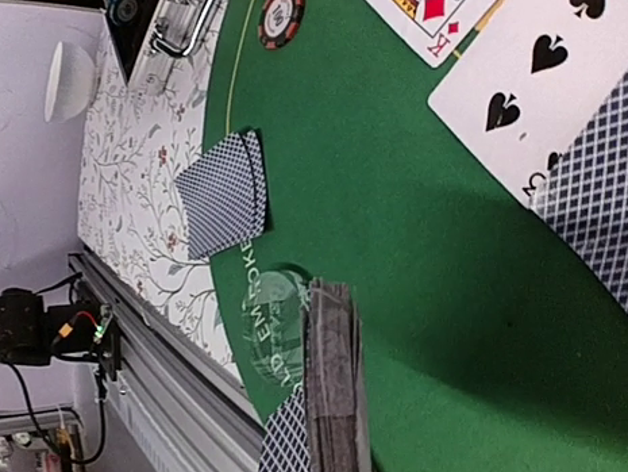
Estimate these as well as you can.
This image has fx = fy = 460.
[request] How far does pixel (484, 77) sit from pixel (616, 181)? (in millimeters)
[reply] 59 mm
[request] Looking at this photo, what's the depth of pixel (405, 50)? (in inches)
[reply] 7.0 in
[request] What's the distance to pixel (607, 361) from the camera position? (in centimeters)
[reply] 11.6 cm
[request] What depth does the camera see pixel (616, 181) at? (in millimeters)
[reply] 113 mm
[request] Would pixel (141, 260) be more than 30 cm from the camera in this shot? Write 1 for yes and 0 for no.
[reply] 1
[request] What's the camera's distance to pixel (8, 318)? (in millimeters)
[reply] 450 mm
